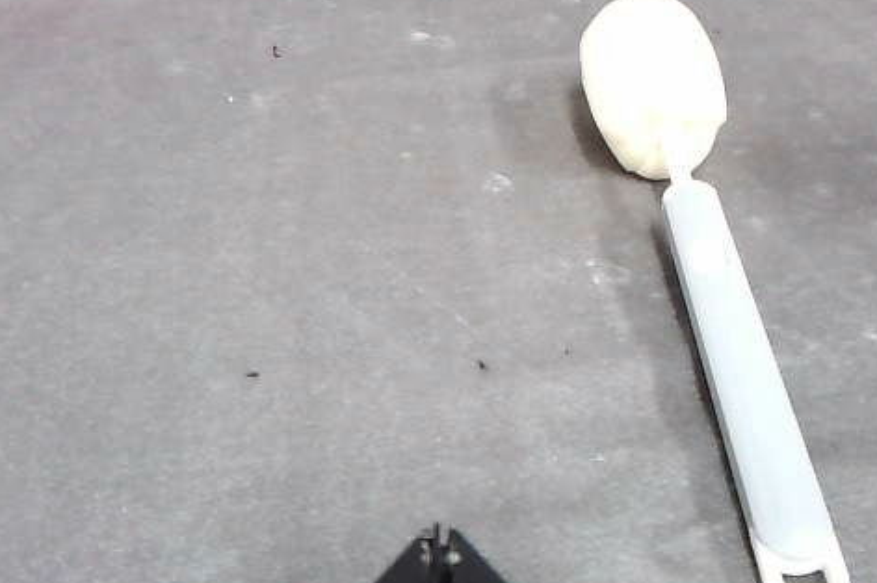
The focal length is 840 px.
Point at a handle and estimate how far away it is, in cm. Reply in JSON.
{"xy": [790, 531], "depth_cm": 21.1}
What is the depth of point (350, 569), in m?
0.216
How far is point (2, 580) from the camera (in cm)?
21.4
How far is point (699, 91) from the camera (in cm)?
33.2
